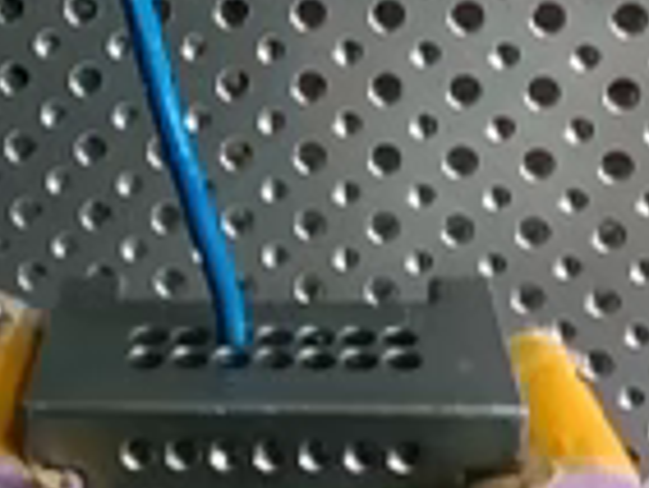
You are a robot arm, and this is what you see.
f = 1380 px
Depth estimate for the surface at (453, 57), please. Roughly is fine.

36 centimeters

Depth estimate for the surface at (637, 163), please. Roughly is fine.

36 centimeters

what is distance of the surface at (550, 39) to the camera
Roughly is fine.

35 centimeters

